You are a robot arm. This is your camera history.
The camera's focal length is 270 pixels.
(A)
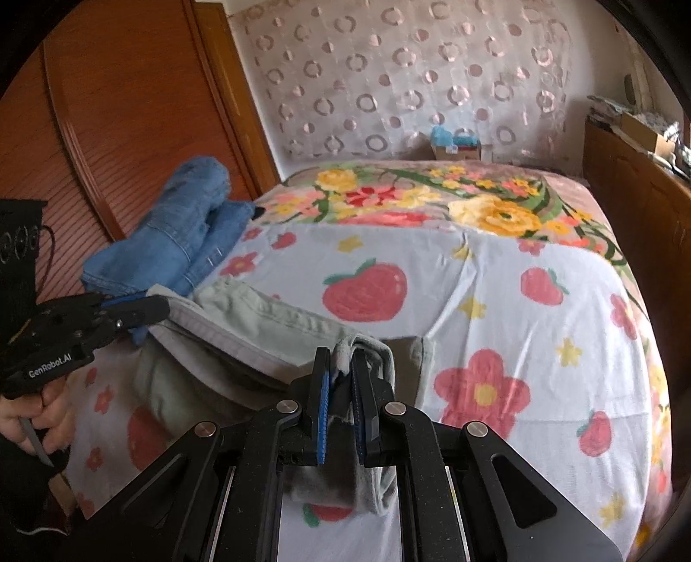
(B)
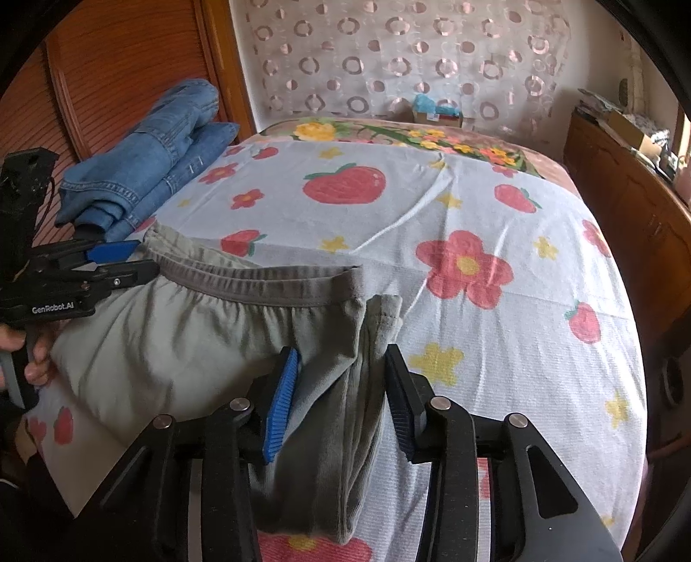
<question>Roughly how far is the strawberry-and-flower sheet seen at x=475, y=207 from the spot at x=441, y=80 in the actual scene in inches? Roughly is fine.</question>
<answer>70 inches</answer>
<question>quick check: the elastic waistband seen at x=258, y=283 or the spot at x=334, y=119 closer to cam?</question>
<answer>the elastic waistband seen at x=258, y=283</answer>
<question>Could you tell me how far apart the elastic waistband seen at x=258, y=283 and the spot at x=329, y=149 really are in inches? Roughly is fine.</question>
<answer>9 inches</answer>
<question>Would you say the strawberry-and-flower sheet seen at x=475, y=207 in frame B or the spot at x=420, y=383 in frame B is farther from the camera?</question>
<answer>the strawberry-and-flower sheet seen at x=475, y=207 in frame B</answer>
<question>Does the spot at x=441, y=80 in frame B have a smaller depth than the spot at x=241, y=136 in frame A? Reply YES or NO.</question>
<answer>NO</answer>
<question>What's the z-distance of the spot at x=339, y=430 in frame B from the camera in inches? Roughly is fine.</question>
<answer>4 inches</answer>
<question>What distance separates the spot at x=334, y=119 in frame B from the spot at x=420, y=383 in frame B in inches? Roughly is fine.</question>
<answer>53 inches</answer>
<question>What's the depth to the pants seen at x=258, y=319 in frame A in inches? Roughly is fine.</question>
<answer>9 inches</answer>
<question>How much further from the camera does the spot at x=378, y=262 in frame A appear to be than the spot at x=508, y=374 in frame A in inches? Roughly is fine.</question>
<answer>5 inches</answer>
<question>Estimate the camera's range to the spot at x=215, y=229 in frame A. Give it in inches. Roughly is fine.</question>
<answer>13 inches</answer>
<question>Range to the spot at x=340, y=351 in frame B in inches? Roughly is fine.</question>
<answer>4 inches</answer>
